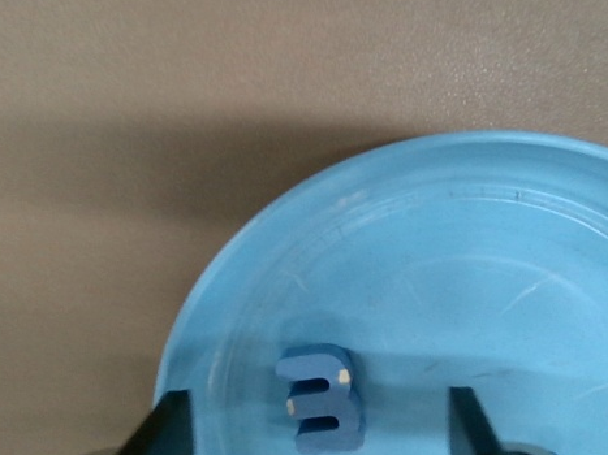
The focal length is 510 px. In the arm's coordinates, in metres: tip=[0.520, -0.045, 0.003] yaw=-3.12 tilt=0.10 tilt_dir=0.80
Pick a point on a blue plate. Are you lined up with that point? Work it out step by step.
Blue plate: pixel (546, 272)
Spot straight below the gripper: (320, 404)
Error right in the picture ≈ 0.072 m
Error up in the picture ≈ 0.043 m
Picture right, in the arm's axes = (cos(yaw), sin(yaw)) = (cos(-3.12), sin(-3.12)) = (-1.000, -0.022)
Picture up, in the arm's axes = (-sin(yaw), cos(yaw)) = (0.022, -1.000)
Move = error right × picture right + error up × picture up = 0.072 × (-1.000, -0.022) + 0.043 × (0.022, -1.000) = (-0.071, -0.045) m
New position = tip + move = (0.520, -0.045) + (-0.071, -0.045) = (0.449, -0.090) m
Length of the move = √((-0.071)² + (-0.045)²) = 0.084 m
Lined up (within 0.02 m)? 0.084 ≥ 0.02, so no
